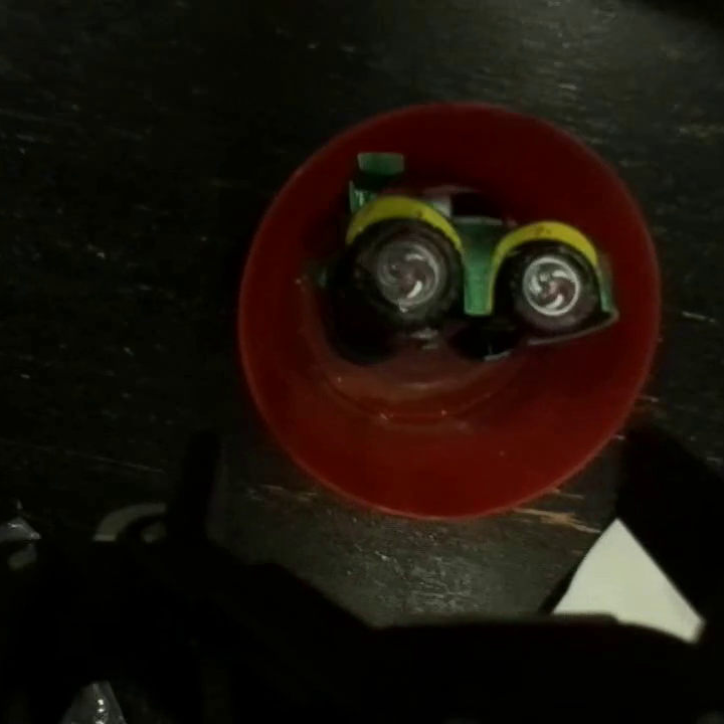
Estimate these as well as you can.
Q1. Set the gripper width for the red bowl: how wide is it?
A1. 12.0cm

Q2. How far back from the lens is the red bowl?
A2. Around 24.9cm.

